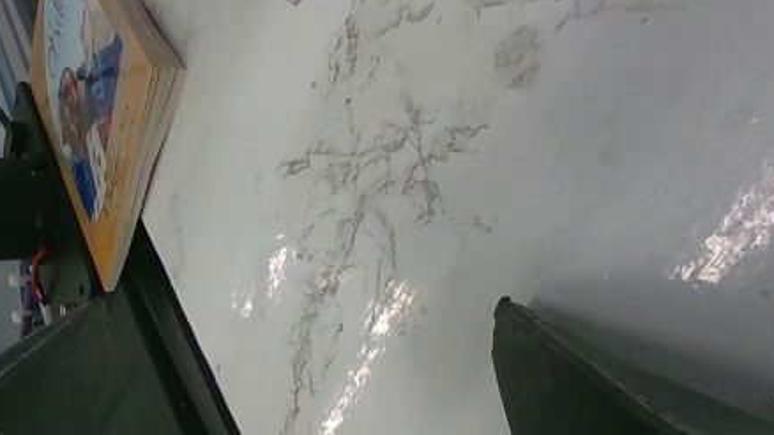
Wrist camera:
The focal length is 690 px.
[request] Which way must you shift to be aligned with the orange-brown book at (94, 91): left or right?
[reply] left
[request] What is the remaining forward travel for the fingers to reach the orange-brown book at (94, 91)?
[reply] 196 millimeters
